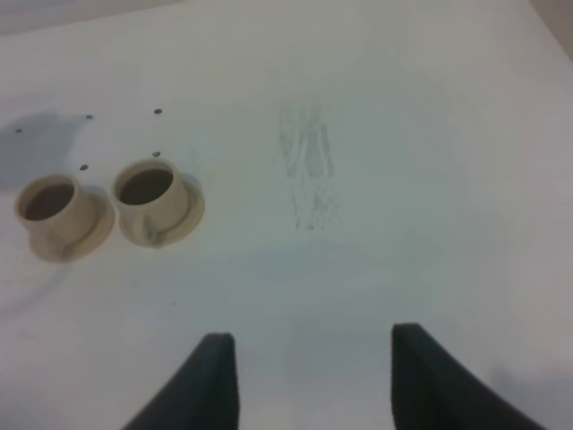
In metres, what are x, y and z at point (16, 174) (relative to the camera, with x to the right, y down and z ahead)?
(-0.265, -0.041, 0.537)

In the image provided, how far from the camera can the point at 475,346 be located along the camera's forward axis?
1.204 feet

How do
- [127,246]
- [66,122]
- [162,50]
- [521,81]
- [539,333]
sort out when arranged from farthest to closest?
[162,50] → [66,122] → [521,81] → [127,246] → [539,333]

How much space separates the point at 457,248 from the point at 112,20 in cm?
52.5

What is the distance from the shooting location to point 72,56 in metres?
0.655

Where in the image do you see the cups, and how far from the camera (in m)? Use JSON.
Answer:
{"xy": [148, 200], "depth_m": 0.467}

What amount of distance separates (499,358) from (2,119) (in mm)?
542

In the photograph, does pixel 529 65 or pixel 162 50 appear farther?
pixel 162 50

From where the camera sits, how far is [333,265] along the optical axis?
422mm

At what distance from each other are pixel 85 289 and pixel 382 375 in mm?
242

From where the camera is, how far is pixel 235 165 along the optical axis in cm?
50.6

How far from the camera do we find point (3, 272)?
1.514ft

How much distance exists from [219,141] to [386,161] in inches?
6.37

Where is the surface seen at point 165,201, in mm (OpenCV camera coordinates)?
(-98, -12, 435)

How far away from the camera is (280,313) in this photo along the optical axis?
401mm

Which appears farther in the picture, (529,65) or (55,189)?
(529,65)

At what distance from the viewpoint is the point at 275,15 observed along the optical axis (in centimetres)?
65.5

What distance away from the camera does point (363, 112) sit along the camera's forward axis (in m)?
0.528
